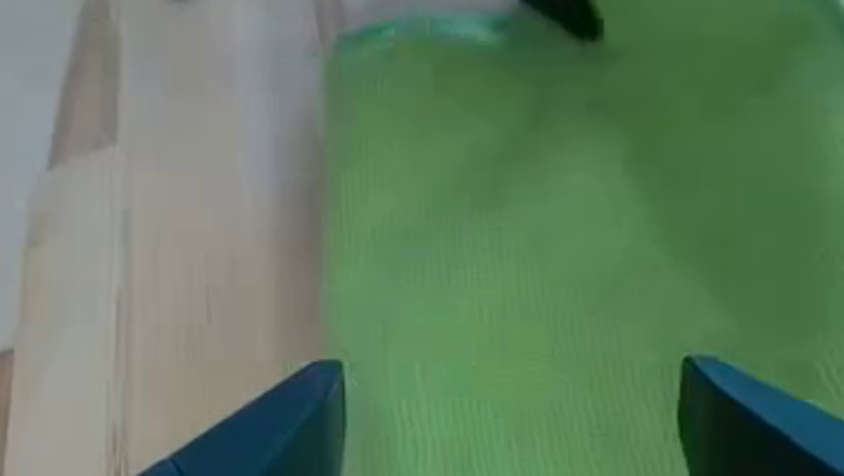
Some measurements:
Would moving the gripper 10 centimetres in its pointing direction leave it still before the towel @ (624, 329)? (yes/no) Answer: no
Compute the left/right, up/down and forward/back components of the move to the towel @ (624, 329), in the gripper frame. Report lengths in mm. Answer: 34 right / 28 down / 78 forward
